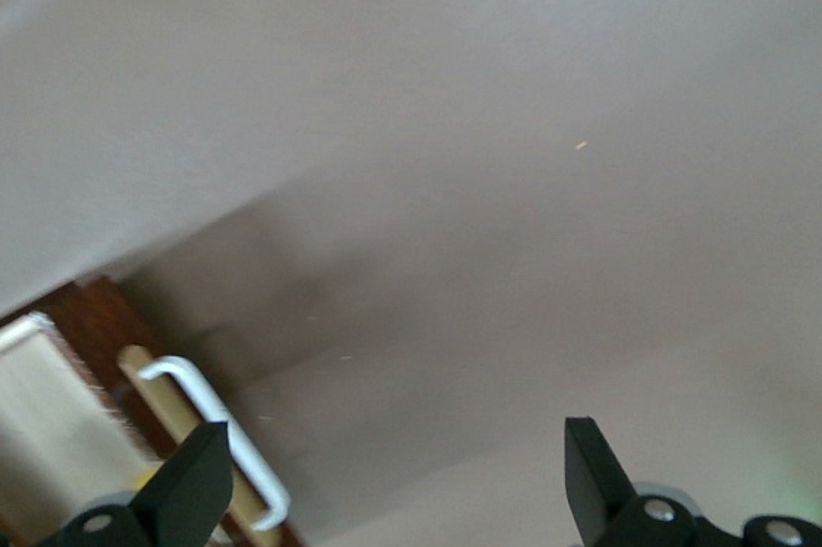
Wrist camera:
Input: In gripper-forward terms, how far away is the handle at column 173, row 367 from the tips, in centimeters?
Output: 26.5 cm
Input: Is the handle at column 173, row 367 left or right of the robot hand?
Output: Left
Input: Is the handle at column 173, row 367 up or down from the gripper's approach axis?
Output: Down
